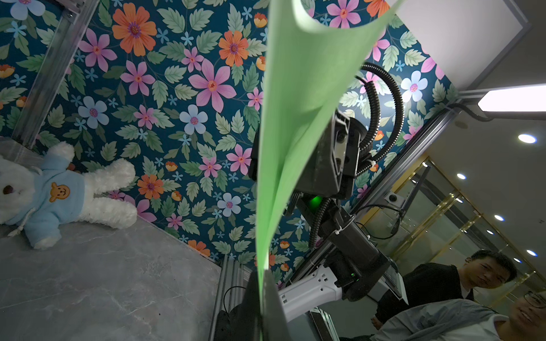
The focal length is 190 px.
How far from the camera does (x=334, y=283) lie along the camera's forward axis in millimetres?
425

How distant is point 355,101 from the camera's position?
61.2 cm

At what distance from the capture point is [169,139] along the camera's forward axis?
627 millimetres

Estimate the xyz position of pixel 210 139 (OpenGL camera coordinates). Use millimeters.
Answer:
(-179, 100, -632)

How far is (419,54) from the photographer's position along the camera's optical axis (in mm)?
581

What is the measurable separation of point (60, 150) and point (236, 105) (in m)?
0.45

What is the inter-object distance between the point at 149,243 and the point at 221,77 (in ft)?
1.71

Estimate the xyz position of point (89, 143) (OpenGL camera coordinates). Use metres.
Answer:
(-0.568, 0.086, -0.617)

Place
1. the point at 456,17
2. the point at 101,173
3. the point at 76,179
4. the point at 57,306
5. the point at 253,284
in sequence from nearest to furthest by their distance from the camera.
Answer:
the point at 253,284, the point at 57,306, the point at 76,179, the point at 101,173, the point at 456,17

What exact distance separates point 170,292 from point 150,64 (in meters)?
0.60

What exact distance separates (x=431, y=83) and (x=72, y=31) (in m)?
1.06

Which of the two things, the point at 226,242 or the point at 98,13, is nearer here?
the point at 98,13

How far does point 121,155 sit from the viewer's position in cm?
63.4

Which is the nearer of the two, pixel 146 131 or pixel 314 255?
pixel 146 131

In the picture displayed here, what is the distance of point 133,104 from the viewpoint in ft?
1.94

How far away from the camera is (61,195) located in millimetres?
420

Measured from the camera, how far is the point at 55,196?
1.352 feet

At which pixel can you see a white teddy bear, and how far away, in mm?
(59, 191), 418 mm
